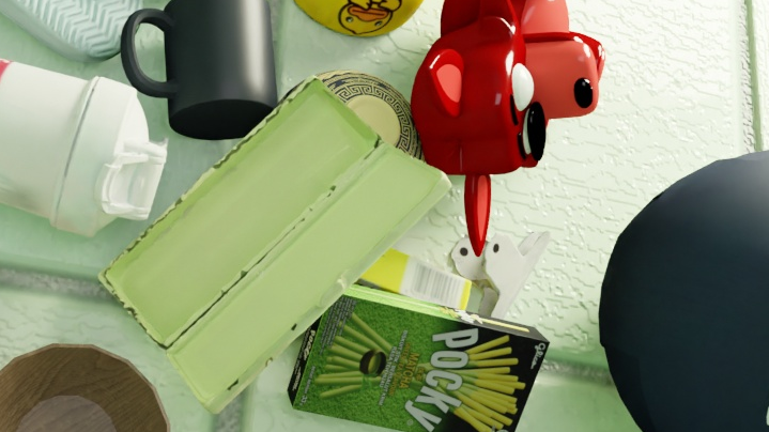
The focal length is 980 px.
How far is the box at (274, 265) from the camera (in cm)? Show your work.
Edge pixels: (194, 397), (435, 167)
Actual size ≈ 19.8 cm
Size in pixels = √((435 - 194)² + (397 - 167)²) = 333 px
Depth = focal length × actual size / size in pixels = 980 × 19.8 / 333 = 58.3 cm
